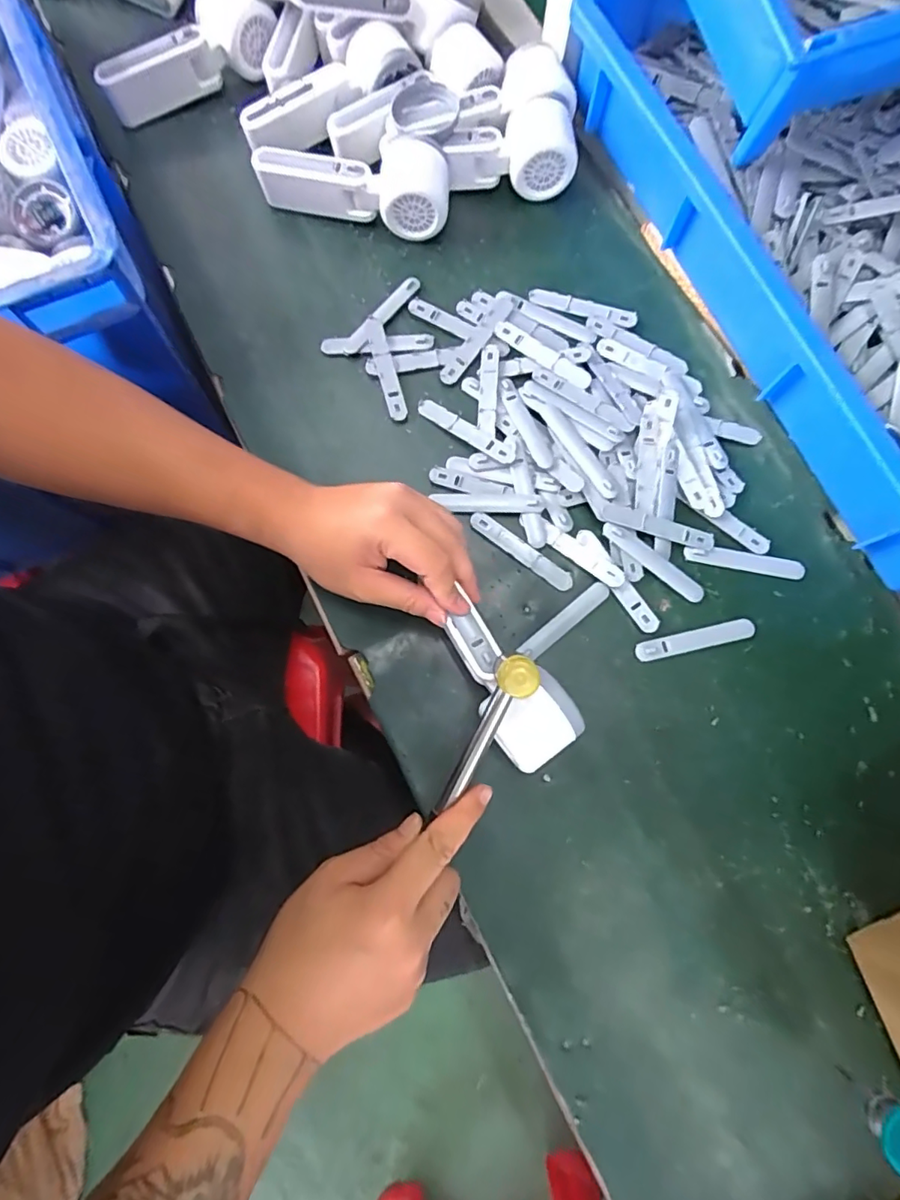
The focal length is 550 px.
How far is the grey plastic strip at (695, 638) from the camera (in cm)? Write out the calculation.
Endpoints: (635, 655), (755, 626)
Physical span ≈ 9.7 cm
Span in the image = √((755 - 635)² + (655 - 626)²) = 123 px
Distance = focal length × physical span / span in the image = 550 × 9.7 / 123 = 43.4 cm
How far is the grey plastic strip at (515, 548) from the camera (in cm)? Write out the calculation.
Endpoints: (471, 515), (571, 587)
Physical span ≈ 9.9 cm
Span in the image = √((571 - 471)² + (587 - 515)²) = 123 px
Distance = focal length × physical span / span in the image = 550 × 9.9 / 123 = 44.3 cm
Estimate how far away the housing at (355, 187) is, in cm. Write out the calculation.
Endpoints: (260, 187), (449, 187)
Physical span ≈ 16.6 cm
Span in the image = 449 - 260 = 189 px
Distance = focal length × physical span / span in the image = 550 × 16.6 / 189 = 48.3 cm
